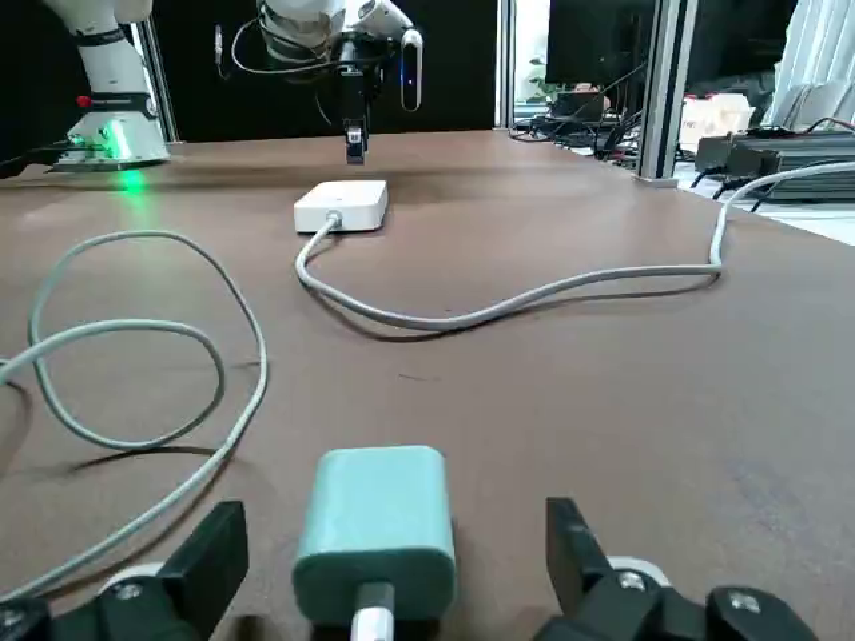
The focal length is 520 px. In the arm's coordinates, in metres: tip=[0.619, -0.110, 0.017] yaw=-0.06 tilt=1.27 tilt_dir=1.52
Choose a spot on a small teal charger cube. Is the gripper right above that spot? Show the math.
Small teal charger cube: at (374, 525)
Spot straight below the gripper: (400, 503)
Error right in the image: about -0.006 m
Error up in the image: about -0.017 m
Image right, in the arm's axes = (cos(yaw), sin(yaw)) = (cos(-0.06), sin(-0.06)) = (0.998, -0.060)
Image up, in the arm's axes = (-sin(yaw), cos(yaw)) = (0.060, 0.998)
Move = error right * image right + error up * image up = -0.006 * (0.998, -0.060) + (-0.017) * (0.060, 0.998) = (-0.007, -0.017) m
Target = tip + move = (0.619, -0.110) + (-0.007, -0.017) = (0.612, -0.127) m
Length of the move = sqrt((-0.007)^2 + (-0.017)^2) = 0.018 m
Lined up (within 0.02 m)? 0.018 < 0.02, so yes
